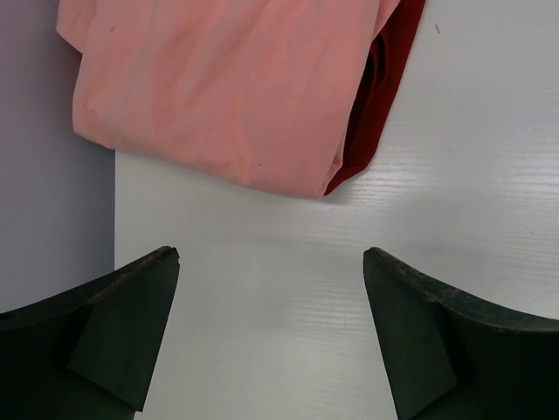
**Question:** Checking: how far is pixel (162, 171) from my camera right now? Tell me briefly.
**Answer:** Seen from the camera, pixel (162, 171) lies at a depth of 30.8 centimetres.

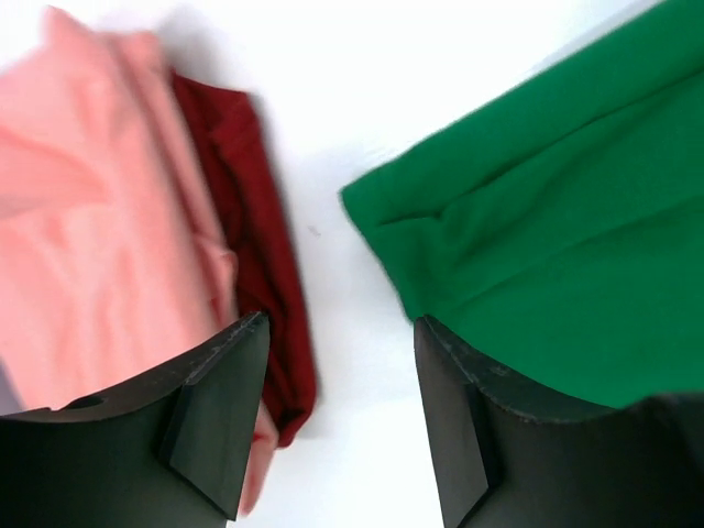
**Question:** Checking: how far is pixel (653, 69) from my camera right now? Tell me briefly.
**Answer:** Seen from the camera, pixel (653, 69) lies at a depth of 13.9 centimetres.

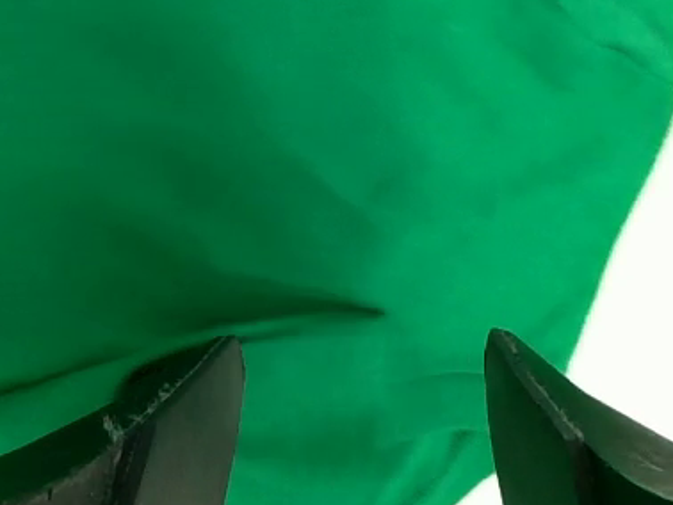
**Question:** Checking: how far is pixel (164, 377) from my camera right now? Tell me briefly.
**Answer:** Seen from the camera, pixel (164, 377) lies at a depth of 11.7 centimetres.

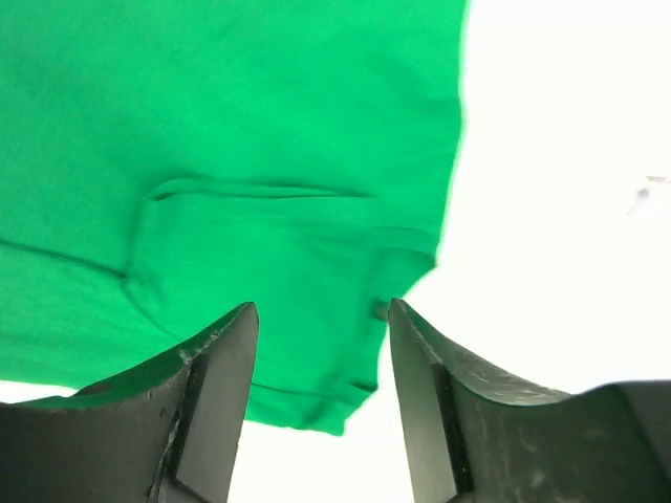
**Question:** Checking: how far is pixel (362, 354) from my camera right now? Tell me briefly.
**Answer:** Seen from the camera, pixel (362, 354) lies at a depth of 38.3 centimetres.

